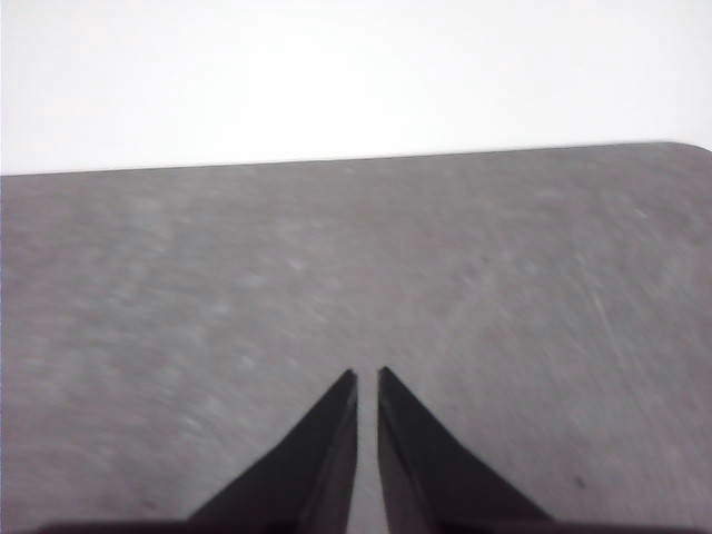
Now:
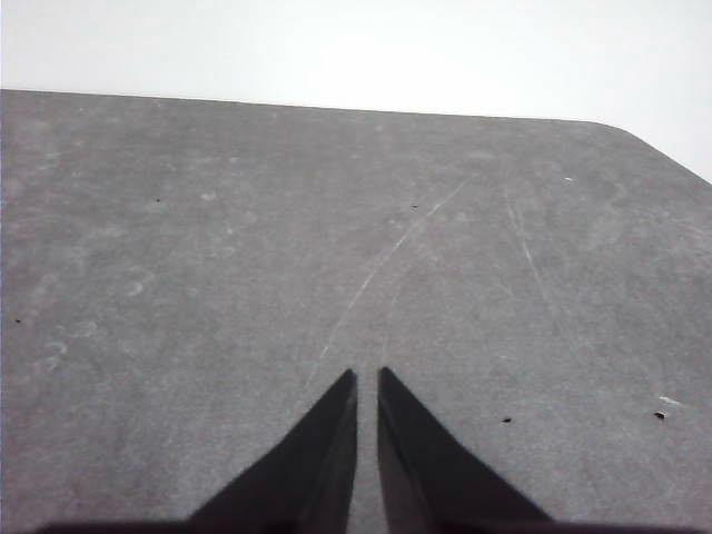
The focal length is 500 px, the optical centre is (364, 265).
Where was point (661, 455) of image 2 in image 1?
out of view
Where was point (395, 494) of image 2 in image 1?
on the gripper
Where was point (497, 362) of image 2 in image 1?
[568, 423]
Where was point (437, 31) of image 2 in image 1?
[498, 76]
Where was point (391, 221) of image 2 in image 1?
[462, 278]
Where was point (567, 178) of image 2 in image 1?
[640, 213]
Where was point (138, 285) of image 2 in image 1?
[247, 357]
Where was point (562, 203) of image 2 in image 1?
[634, 242]
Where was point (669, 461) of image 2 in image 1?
out of view
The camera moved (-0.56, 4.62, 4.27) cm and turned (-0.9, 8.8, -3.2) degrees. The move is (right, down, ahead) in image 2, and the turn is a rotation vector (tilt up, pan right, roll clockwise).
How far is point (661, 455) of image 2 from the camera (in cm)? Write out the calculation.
Match in image 1: out of view, so can't triangulate
Depth ≈ 26.3 cm
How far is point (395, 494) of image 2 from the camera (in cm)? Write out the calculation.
Match in image 1: it moves with the camera, so can't triangulate
Depth ≈ 9.5 cm
